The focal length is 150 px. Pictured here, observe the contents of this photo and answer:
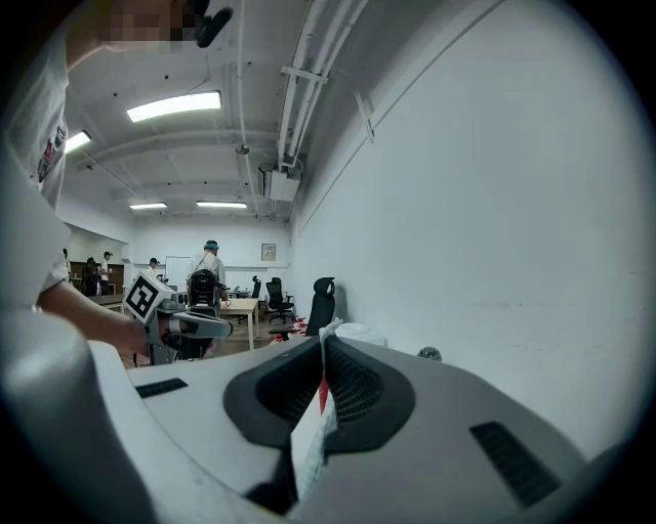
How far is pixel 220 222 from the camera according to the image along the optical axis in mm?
4534

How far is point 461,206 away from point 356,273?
81.9 centimetres

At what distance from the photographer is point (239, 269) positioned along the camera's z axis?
464.3 cm

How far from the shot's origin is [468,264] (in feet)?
1.352

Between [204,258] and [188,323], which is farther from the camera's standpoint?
[204,258]

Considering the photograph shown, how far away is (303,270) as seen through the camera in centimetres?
302.8

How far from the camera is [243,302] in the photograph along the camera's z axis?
236.1 cm

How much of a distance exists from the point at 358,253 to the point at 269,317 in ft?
12.985

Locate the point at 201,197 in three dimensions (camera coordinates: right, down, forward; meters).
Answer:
(-3.489, -1.788, 3.488)

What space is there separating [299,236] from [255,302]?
5.914 feet

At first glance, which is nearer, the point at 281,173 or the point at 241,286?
the point at 281,173

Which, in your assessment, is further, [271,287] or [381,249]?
[271,287]

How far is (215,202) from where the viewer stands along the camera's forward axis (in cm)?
317.8

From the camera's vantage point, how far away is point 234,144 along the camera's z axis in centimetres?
218.0

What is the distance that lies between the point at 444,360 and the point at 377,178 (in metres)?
1.023

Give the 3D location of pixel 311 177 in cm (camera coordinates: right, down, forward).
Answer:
(-27.7, -155.9, 269.9)

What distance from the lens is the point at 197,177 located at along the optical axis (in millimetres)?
2860
